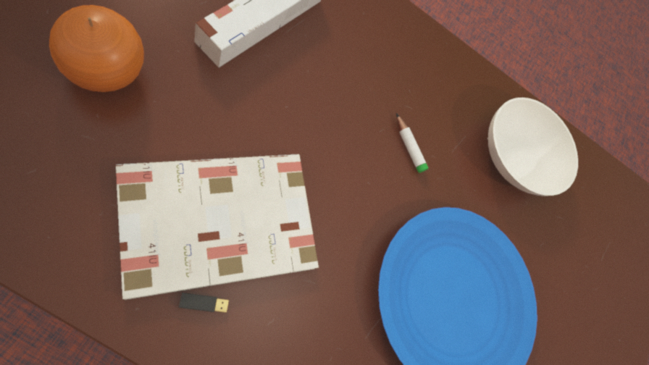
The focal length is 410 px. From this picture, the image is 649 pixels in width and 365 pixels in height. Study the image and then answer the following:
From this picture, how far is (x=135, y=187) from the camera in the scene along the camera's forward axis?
41.2 centimetres

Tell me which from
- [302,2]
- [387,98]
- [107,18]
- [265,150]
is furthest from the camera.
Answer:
[387,98]

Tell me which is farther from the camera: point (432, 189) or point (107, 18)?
point (432, 189)

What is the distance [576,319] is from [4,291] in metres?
1.193

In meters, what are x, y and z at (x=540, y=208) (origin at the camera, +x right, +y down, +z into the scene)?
(0.313, 0.038, 0.595)

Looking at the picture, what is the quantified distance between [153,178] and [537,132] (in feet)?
1.772

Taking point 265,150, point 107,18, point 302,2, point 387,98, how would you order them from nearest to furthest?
point 107,18, point 265,150, point 302,2, point 387,98

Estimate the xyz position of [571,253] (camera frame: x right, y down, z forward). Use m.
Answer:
(0.353, 0.101, 0.588)

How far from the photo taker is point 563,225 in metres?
0.599

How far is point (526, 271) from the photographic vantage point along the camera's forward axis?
1.730 feet

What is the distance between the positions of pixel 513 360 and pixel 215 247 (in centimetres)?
37.2

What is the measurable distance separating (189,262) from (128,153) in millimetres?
135

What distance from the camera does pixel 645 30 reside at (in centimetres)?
223.6

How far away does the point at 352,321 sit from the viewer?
1.498 ft

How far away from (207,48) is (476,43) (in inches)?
62.11

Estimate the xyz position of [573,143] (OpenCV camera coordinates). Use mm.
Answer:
(360, -56, 595)

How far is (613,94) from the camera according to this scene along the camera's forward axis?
1.977 metres

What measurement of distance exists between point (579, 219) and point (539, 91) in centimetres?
140.8

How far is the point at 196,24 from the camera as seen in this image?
465 millimetres

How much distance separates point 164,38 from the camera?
48.5 cm

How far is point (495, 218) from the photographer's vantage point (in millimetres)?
563
